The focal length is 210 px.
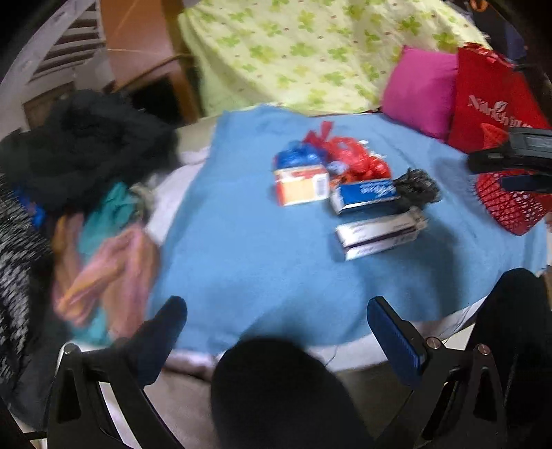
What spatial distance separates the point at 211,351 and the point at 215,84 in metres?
1.205

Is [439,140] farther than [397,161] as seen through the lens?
Yes

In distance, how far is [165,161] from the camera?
0.595m

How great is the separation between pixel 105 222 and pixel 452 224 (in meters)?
0.684

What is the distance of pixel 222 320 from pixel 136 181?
1.607ft

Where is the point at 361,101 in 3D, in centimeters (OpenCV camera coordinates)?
(42.0, -66.4, 82.4)

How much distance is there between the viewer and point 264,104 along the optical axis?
71.5 cm

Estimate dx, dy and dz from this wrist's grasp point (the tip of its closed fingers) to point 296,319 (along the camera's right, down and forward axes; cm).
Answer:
(2.6, 6.5, 11.3)

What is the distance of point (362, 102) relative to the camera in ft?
2.703

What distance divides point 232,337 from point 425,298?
0.251 meters

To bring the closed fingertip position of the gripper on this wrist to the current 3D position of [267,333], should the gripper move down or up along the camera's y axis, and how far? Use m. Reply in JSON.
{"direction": "down", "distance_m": 0.081}

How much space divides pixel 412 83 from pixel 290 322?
81.2 cm

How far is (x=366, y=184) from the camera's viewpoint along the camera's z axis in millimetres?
292

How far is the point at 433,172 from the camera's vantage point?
0.355 metres

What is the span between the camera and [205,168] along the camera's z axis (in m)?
0.564

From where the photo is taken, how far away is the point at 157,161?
558 millimetres

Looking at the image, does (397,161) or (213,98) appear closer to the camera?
(397,161)

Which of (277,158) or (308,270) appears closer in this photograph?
(308,270)

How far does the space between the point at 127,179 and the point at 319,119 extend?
68.8cm

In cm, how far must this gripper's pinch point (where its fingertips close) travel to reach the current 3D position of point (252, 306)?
14.4

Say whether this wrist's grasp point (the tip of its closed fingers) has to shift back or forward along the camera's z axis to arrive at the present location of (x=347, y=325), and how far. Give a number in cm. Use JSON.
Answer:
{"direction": "forward", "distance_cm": 9.8}

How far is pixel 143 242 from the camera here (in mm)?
311

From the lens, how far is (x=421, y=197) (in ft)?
0.868

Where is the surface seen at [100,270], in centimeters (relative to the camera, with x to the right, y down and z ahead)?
(-31.6, 6.1, 28.2)

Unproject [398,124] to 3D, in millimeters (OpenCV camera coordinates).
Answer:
(448, -411, 598)

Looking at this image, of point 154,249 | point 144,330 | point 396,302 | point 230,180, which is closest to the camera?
point 144,330

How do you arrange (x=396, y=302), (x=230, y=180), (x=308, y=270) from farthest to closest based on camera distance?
(x=230, y=180) > (x=308, y=270) > (x=396, y=302)
